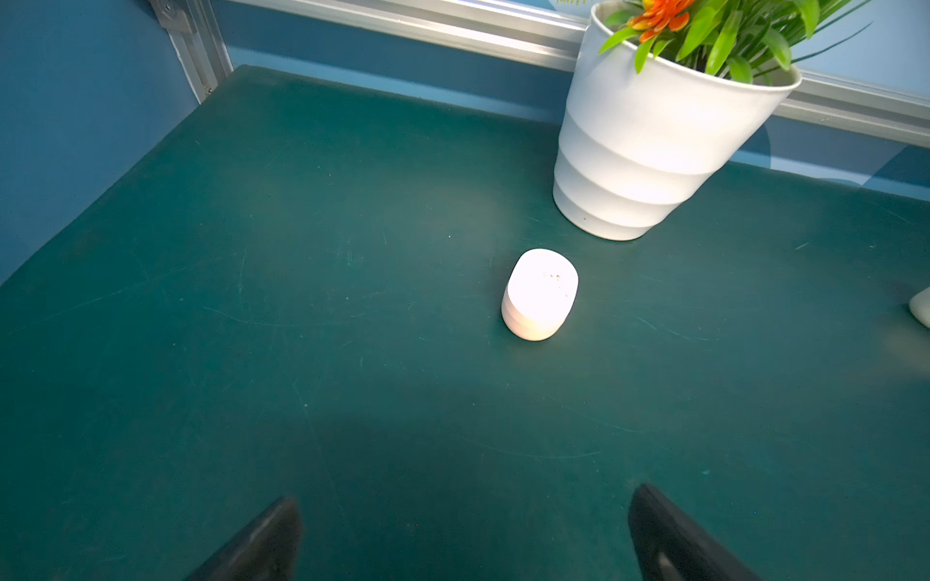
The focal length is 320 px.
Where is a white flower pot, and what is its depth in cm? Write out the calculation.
Pixel: (654, 128)
Edges: (623, 239), (687, 68)
Size in the image = sqrt((687 - 623)**2 + (239 - 68)**2) = 183 px
True size ~ 11.4 cm
Depth = focal length * true size / size in the image = 320 * 11.4 / 183 = 19.9 cm
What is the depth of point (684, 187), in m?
0.22
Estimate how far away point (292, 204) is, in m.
0.25
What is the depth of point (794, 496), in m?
0.18
